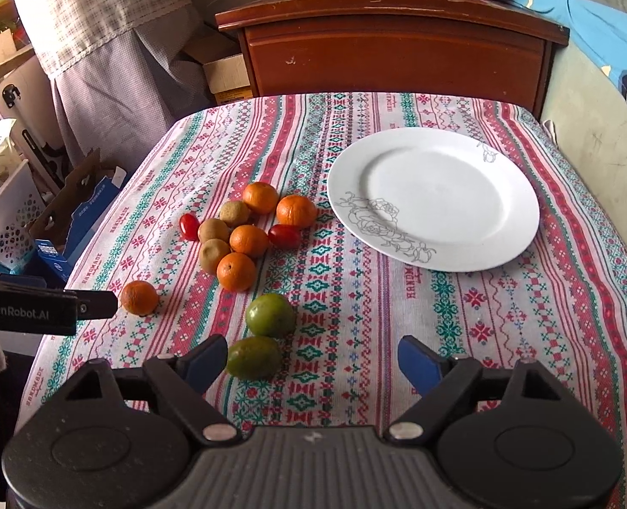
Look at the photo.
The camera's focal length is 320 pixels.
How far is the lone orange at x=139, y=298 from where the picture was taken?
22.2 cm or so.
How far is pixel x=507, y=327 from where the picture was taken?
18.9 cm or so.
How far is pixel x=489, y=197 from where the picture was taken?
26.8 cm or so.
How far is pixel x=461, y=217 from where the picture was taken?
25.6 cm or so.
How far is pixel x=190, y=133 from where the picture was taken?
43.0 cm or so.
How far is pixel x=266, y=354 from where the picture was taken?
18.3 cm or so.
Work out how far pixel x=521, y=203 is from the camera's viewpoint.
Roughly 24.8 cm from the viewpoint.
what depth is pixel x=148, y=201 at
I'd estimate 33.6 cm.
